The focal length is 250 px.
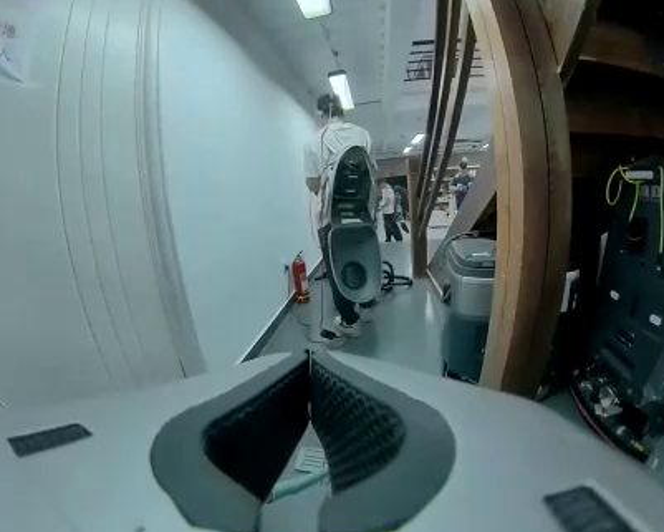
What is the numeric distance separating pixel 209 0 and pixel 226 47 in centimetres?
37.0

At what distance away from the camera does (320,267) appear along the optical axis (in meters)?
3.687

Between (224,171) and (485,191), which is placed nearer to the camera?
(485,191)

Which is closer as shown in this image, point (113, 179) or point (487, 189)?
point (113, 179)

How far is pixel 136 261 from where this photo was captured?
2.854 feet

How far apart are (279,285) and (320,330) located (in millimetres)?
599

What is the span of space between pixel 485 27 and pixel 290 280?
2537 millimetres

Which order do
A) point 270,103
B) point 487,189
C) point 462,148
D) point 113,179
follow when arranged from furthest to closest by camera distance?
point 462,148 → point 270,103 → point 487,189 → point 113,179

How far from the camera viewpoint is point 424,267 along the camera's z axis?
3095 mm

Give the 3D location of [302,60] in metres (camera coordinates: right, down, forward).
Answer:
(-0.348, -2.654, 2.574)

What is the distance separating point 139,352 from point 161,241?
1.642 feet

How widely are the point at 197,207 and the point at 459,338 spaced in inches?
61.88

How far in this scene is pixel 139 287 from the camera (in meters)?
0.893

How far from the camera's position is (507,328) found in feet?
2.460

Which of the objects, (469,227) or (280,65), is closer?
(469,227)

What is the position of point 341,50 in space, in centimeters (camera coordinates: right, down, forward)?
(17.9, -267.7, 245.0)

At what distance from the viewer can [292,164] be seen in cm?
268.9

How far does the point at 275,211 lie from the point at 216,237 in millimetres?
949

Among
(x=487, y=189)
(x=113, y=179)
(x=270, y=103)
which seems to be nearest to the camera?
(x=113, y=179)

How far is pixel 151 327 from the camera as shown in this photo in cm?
95.3

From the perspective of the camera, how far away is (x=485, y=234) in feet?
4.618

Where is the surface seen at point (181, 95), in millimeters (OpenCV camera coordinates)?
(-811, -903, 1010)

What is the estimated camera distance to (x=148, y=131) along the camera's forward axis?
32.83 inches
